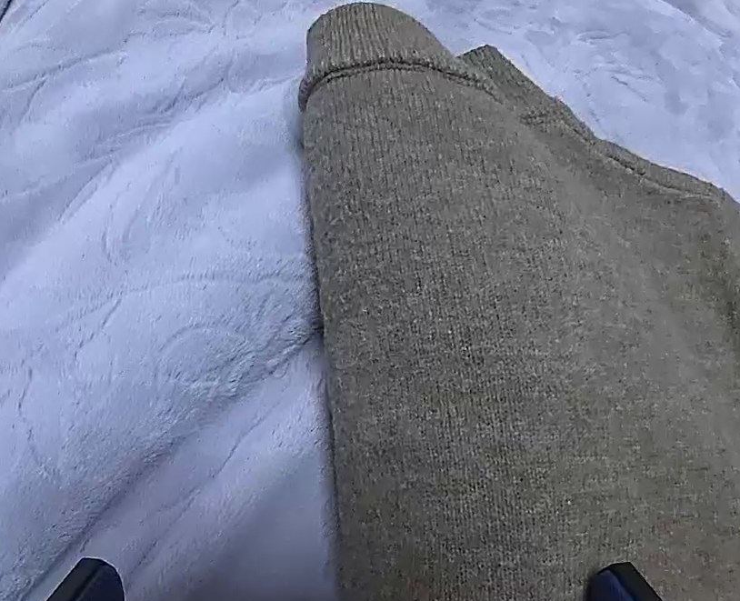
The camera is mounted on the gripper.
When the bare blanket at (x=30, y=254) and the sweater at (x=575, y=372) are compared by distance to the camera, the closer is the sweater.
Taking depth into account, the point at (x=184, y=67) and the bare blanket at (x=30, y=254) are 8.0 centimeters apart.
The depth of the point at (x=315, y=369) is 14.7 centimeters.
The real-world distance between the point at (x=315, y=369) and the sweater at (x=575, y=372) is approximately 6.7 centimeters.
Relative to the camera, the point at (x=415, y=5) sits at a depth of 20.7 centimeters.
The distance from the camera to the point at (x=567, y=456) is 10.8 centimeters.
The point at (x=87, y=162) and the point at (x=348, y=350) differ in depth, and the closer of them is the point at (x=348, y=350).
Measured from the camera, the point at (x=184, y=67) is 17.2 centimeters away.
